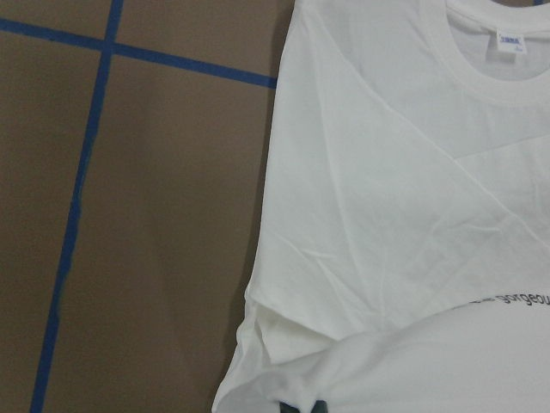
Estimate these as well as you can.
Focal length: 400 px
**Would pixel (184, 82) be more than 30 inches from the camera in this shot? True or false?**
false

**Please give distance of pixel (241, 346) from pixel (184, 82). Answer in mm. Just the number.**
239

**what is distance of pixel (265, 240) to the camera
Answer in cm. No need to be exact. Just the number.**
36

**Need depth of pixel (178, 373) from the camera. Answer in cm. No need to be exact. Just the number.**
35

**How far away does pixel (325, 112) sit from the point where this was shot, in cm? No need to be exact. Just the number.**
37

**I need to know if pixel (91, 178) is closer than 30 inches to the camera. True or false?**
true

